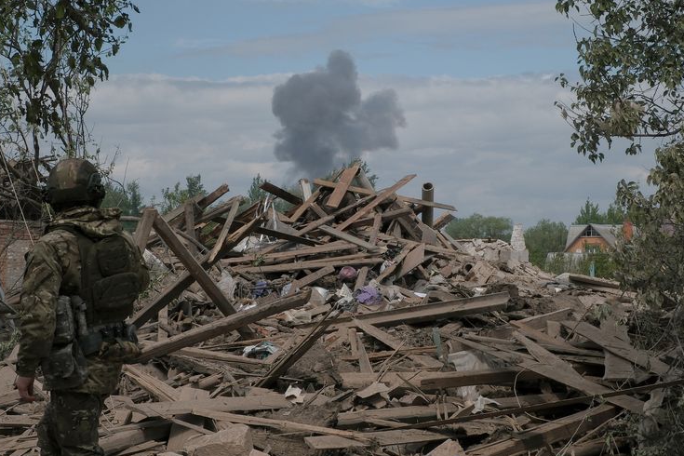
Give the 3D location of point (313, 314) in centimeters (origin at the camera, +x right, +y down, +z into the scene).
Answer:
(-38, 112, 1294)

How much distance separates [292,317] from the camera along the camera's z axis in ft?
42.8

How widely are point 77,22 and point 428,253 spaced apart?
10613 mm

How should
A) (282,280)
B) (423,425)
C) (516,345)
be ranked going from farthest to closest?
(282,280), (516,345), (423,425)

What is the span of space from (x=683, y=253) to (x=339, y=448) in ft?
10.1

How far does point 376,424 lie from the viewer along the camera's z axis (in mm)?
8199

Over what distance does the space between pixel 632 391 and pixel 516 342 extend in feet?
8.40

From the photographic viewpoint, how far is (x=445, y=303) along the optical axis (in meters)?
11.4

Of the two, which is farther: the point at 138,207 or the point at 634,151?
the point at 138,207

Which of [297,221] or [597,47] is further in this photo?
[297,221]

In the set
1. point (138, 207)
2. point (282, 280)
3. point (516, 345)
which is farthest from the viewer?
point (138, 207)

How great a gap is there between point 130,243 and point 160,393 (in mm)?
3220

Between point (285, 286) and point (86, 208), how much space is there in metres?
9.33

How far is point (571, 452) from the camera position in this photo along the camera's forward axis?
8.11 m

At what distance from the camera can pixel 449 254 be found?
16.5 m

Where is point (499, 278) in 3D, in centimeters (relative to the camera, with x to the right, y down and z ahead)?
(242, 79, 1552)

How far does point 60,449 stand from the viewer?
570cm

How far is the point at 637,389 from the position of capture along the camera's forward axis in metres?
7.51

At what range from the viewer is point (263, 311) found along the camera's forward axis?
375 inches

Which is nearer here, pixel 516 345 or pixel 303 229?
pixel 516 345

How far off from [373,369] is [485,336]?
1.27 m

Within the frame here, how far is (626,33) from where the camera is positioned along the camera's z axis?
28.2ft

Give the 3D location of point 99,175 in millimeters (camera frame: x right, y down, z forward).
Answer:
(-1482, -321, 5984)
